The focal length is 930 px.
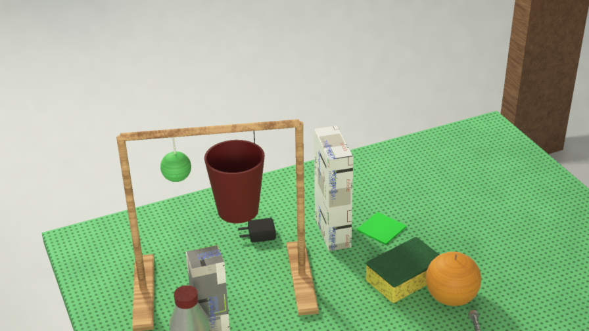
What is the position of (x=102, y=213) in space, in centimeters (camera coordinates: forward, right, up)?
(281.5, -58.0, -14.6)

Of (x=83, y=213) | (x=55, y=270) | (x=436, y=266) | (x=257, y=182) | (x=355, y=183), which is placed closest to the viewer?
(x=257, y=182)

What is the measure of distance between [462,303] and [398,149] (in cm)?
43.7

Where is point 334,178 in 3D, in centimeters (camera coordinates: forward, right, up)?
(141.6, 6.1, -2.0)

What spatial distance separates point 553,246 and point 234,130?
0.576 m

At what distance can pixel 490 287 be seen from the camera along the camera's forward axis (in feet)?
4.659

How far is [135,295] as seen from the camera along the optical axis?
1.403m

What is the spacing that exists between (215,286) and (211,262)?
0.128ft

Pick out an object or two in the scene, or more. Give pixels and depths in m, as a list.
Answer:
- sponge (400, 269): 1.401 m
- box (333, 187): 1.424 m
- ball (175, 167): 1.273 m
- tile (381, 228): 1.537 m

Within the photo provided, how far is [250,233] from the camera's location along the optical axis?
4.947 ft

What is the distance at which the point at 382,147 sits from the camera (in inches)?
68.35

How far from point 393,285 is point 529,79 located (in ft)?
5.245

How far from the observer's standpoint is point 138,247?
1363 millimetres

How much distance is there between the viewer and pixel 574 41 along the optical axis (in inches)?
110.19

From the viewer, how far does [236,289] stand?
4.681ft

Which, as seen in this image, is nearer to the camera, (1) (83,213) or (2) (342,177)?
(2) (342,177)

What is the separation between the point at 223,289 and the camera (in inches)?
48.81

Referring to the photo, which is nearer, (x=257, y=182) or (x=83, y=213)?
(x=257, y=182)
